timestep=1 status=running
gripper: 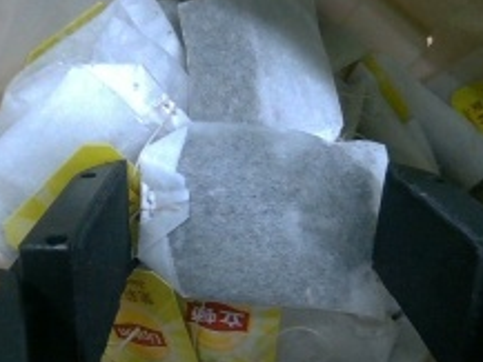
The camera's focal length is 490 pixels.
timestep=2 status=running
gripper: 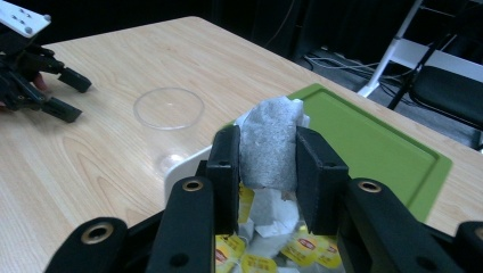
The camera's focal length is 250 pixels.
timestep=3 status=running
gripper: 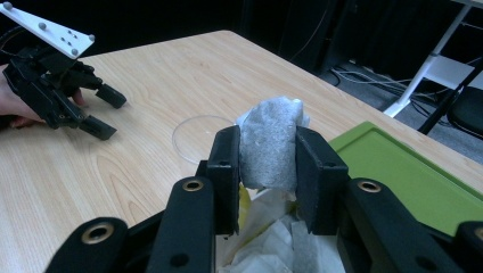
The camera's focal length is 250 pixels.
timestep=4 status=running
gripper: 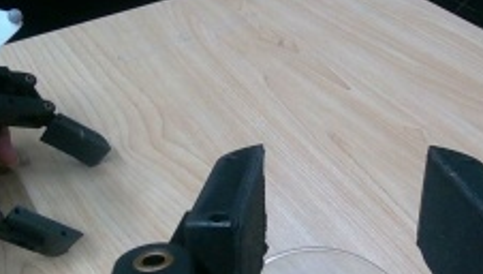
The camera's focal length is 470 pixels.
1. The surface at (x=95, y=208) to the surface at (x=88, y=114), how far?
My estimate is 10.0 centimeters.
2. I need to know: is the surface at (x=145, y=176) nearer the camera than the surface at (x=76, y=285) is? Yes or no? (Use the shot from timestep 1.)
no
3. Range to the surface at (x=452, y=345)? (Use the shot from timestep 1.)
Roughly 7.4 centimeters.
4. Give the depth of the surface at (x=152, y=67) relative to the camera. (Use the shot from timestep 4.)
The camera is 43.5 centimeters from the surface at (x=152, y=67).
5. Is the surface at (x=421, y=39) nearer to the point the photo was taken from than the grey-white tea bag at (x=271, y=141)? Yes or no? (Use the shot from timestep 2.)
no
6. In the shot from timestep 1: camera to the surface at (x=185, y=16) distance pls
The camera is 13.6 centimeters from the surface at (x=185, y=16).
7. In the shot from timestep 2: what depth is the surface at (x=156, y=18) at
About 117.9 centimeters from the camera.
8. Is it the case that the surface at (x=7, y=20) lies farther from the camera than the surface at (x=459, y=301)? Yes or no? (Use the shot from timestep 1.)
yes
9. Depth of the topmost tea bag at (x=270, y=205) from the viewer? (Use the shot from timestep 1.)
It's 10.5 centimeters away.
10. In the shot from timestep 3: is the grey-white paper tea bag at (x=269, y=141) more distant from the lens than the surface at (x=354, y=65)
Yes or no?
no
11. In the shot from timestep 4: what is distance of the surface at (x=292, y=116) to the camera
About 37.9 centimeters from the camera.
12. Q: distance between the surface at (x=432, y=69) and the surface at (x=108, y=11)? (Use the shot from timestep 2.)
Around 142.5 centimeters.
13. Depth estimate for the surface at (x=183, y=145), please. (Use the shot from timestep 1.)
10.8 centimeters from the camera.
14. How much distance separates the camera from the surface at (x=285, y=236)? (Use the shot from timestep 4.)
The camera is 29.1 centimeters from the surface at (x=285, y=236).
